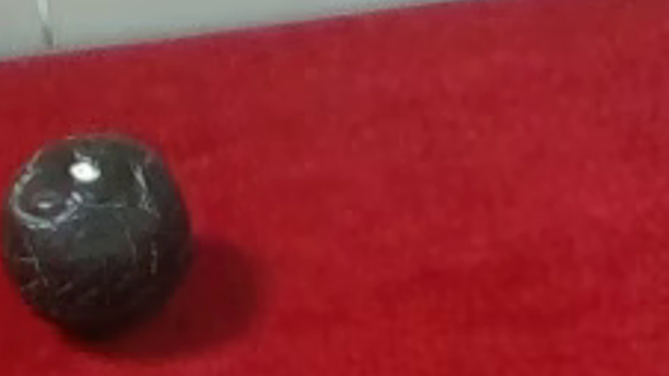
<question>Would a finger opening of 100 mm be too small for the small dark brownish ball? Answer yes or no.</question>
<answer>no</answer>
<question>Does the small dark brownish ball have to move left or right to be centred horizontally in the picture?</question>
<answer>right</answer>
